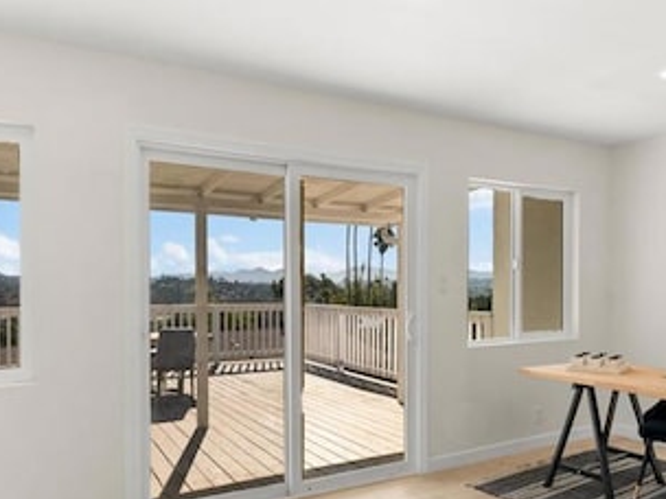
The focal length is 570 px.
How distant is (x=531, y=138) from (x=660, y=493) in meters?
2.59

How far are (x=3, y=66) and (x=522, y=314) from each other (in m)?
3.73

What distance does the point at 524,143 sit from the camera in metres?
4.39

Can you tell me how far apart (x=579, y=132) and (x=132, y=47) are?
322 cm

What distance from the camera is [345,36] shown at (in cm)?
273

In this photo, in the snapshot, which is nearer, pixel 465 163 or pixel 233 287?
pixel 233 287

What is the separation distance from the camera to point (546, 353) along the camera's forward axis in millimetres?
4422

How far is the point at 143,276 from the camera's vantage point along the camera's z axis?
2939 mm

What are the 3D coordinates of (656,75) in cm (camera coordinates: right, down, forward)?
(178, -94, 323)

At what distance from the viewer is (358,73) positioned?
3184mm

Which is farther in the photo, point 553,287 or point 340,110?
point 553,287

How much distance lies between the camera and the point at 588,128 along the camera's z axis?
4.28 metres

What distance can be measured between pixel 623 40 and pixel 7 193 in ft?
9.76

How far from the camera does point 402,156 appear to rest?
12.4 feet

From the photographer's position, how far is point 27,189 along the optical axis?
2700 millimetres

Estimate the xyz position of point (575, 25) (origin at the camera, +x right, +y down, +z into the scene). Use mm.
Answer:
(1071, -978, 2607)

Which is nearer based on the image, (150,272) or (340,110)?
(150,272)

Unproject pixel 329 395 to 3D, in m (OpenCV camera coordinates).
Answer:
(-0.02, 1.01, 3.85)

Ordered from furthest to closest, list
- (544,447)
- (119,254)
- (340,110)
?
1. (544,447)
2. (340,110)
3. (119,254)

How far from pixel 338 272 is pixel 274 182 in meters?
0.72

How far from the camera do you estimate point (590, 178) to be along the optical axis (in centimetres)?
472

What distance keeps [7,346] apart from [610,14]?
3.07 meters

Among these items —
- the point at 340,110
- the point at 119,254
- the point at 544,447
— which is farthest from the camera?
the point at 544,447
